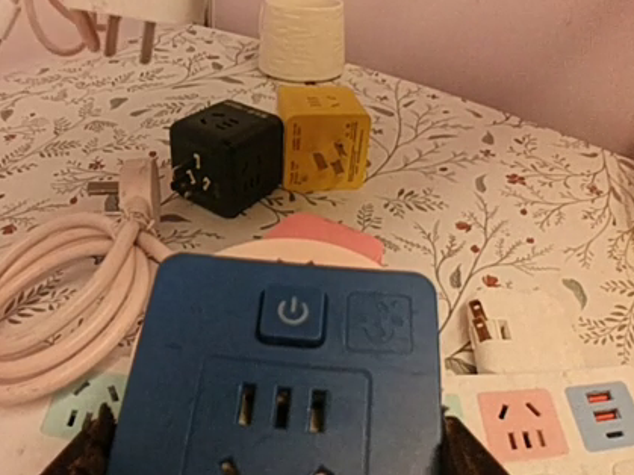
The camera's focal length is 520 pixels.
What translation, sideways and vertical only, points the jaws at the socket at pixel 276,412 in mm? No need to be exact. Write numbers in words.
Answer: right: one millimetre; up: fifteen millimetres
Estimate the left/right move needed to align the gripper with the white power strip at pixel 563,437. Answer in mm. No need to be exact. Write numbers in words.
Answer: right: one hundred thirteen millimetres
the yellow cube at pixel 321,133 less than 100 millimetres from the end effector fingertips
Answer: no
Find the left/right offset of the black cube at pixel 226,155 relative to the tips of the gripper. Answer in mm. No need to be exact. Write numbers in words.
Answer: left: twenty-eight millimetres
If we only count the gripper's forward direction, how far is the black cube at pixel 226,155 from the fingertips in mm? No need to be exact. Write numbers in words.
Answer: two hundred twenty-eight millimetres
